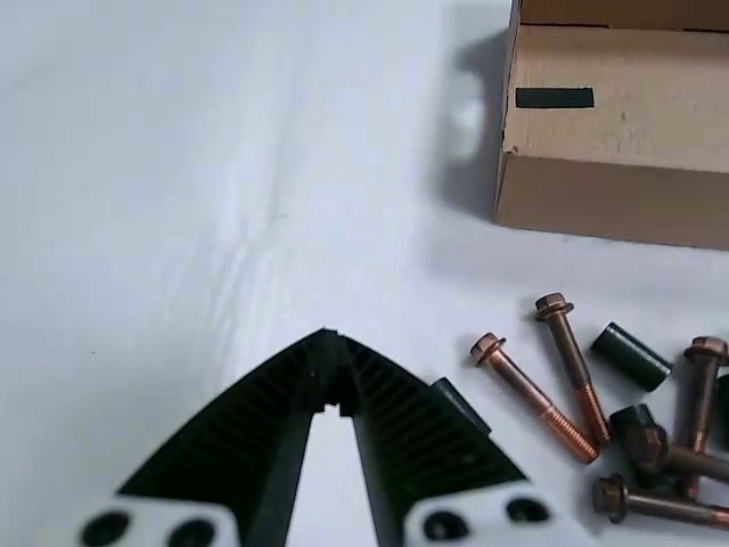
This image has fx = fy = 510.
**Question:** How do the point at (682, 513) and the point at (180, 171) compare, which is closer to the camera?
**Answer:** The point at (682, 513)

**Question:** closer to camera: the point at (308, 237) or the point at (89, 429)?
**Answer:** The point at (89, 429)

**Question:** distance camera the point at (424, 250)
**Answer:** 0.305 meters

